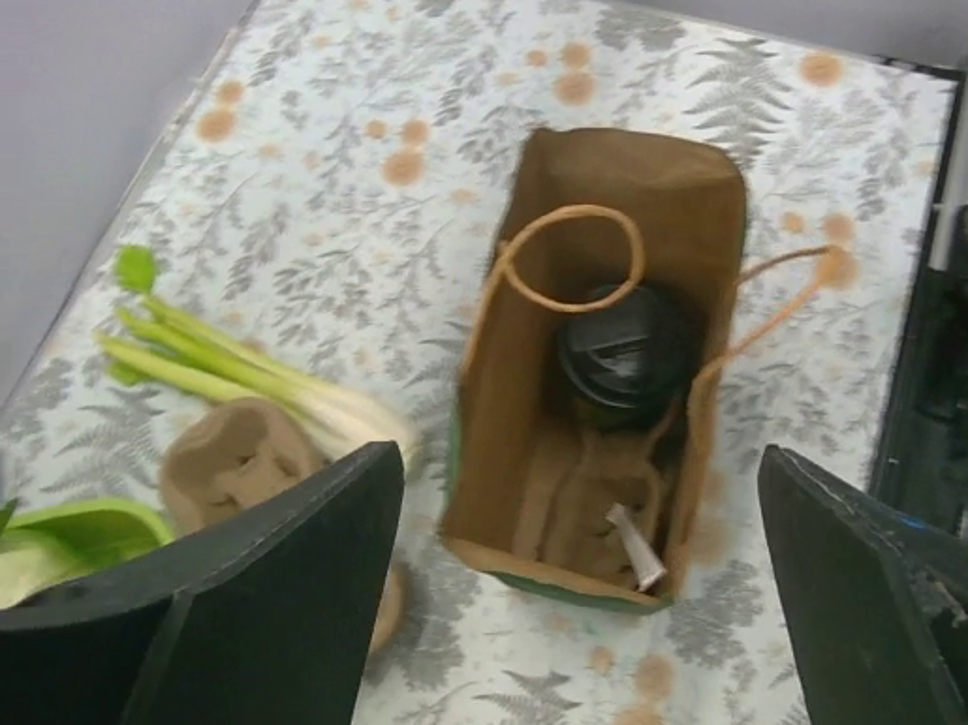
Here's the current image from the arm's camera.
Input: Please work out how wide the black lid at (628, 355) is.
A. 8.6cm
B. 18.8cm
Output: A
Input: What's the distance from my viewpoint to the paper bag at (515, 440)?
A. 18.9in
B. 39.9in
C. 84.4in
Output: A
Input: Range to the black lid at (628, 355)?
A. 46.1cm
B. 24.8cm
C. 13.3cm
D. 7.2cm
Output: A
